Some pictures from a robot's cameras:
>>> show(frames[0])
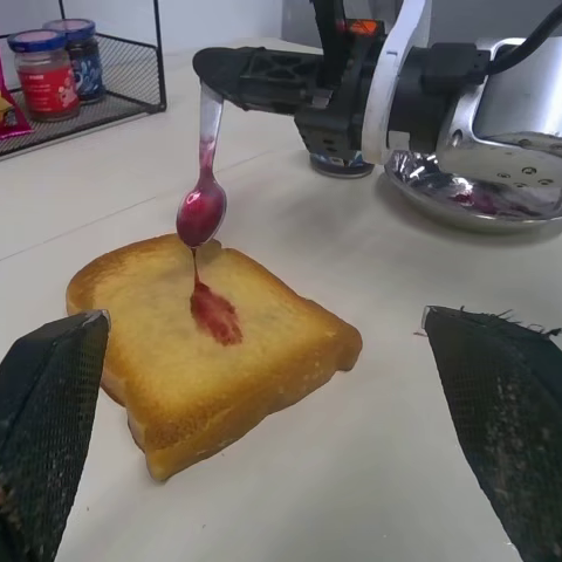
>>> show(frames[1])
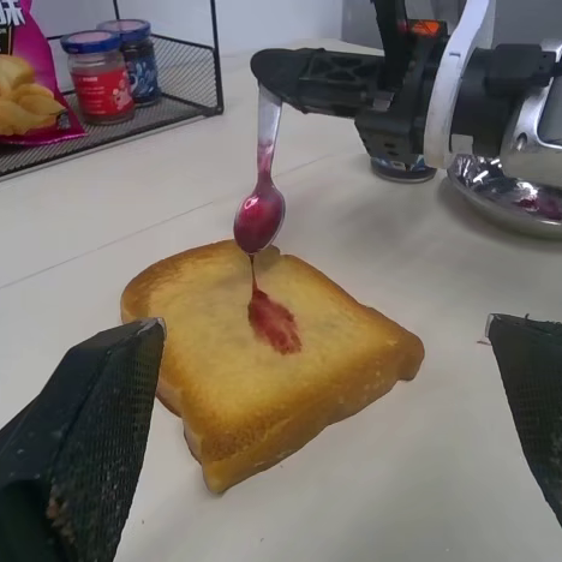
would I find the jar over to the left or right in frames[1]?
left
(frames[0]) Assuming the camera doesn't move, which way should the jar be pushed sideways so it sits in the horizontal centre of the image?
right
